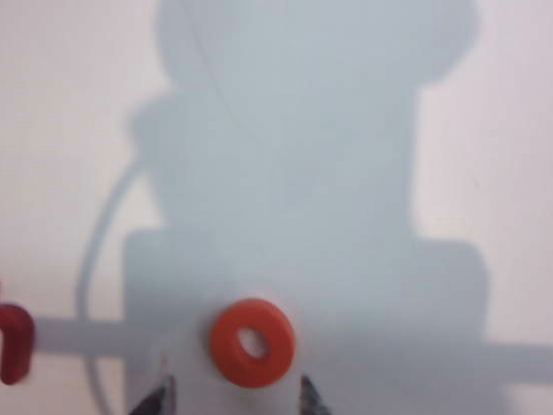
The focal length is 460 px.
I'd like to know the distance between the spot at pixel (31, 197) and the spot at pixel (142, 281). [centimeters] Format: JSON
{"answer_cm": 4.0}
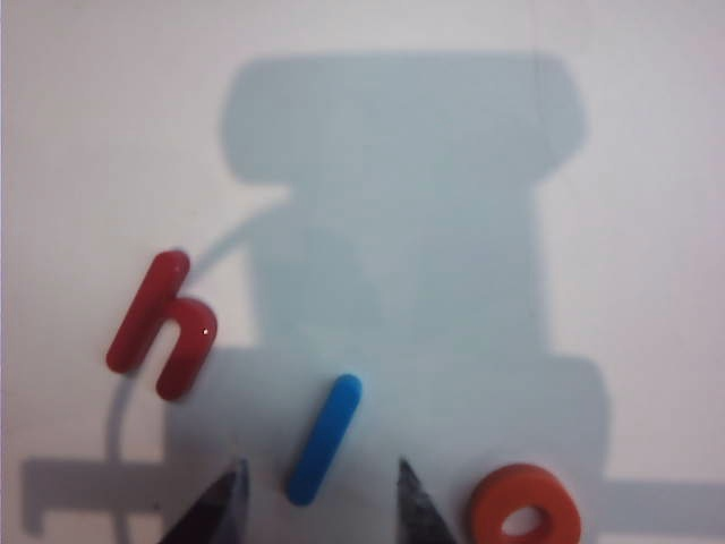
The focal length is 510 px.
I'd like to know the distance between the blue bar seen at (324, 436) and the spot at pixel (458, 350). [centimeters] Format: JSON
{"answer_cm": 3.8}
